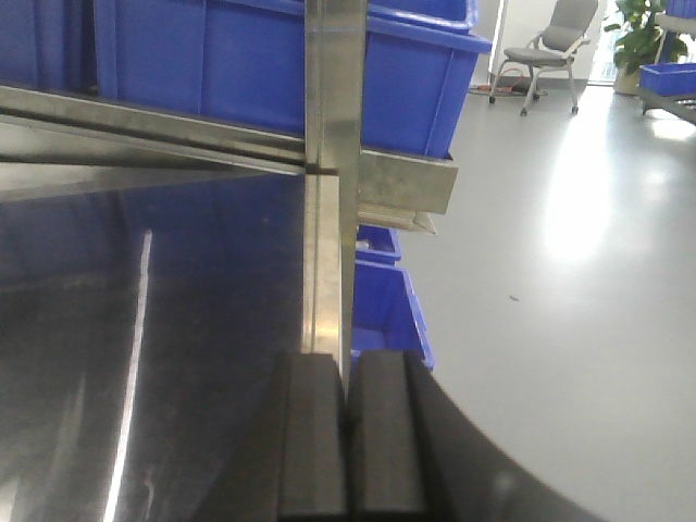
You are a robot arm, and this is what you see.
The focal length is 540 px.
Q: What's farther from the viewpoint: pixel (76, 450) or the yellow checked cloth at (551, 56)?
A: I don't see a yellow checked cloth.
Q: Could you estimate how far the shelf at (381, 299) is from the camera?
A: about 129.1 centimeters
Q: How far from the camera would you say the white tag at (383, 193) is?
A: This image doesn't seem to have a white tag in it.
